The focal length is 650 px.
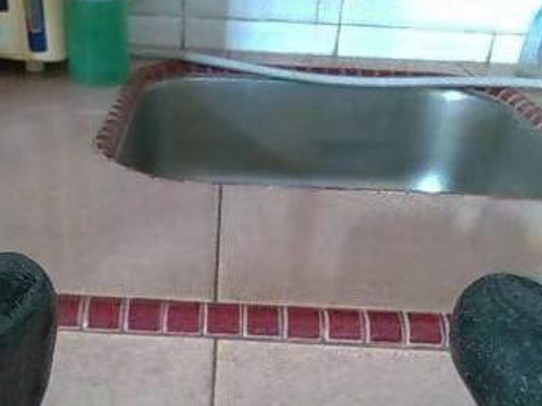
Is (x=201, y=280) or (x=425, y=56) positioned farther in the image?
(x=425, y=56)

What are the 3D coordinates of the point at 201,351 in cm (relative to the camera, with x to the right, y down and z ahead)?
(-3.4, 7.3, 30.4)

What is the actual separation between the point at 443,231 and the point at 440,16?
48.5 cm

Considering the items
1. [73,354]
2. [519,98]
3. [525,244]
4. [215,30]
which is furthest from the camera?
[215,30]

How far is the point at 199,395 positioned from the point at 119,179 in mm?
180

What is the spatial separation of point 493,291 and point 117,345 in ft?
0.77

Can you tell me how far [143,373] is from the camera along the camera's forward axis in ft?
1.01

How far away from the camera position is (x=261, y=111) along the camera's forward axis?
0.75m

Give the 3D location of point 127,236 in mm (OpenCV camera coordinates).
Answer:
(-84, 20, 365)

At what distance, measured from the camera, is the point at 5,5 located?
0.60m

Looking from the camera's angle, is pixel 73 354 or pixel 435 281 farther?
pixel 435 281

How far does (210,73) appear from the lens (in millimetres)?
736

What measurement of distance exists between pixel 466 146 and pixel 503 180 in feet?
0.25

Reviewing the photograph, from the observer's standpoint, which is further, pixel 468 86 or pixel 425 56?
pixel 425 56

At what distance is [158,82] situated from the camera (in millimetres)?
696

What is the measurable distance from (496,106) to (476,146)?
0.153 ft

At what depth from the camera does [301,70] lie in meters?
0.74

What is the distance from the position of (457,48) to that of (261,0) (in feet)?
0.83

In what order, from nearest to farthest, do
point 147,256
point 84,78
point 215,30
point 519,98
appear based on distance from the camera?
point 147,256 < point 84,78 < point 519,98 < point 215,30

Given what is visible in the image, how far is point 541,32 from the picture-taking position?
0.72 m

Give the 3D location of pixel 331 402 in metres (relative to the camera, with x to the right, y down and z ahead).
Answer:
(0.030, 0.101, 0.319)

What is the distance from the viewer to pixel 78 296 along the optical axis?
308 millimetres

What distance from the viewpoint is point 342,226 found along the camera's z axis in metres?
0.40
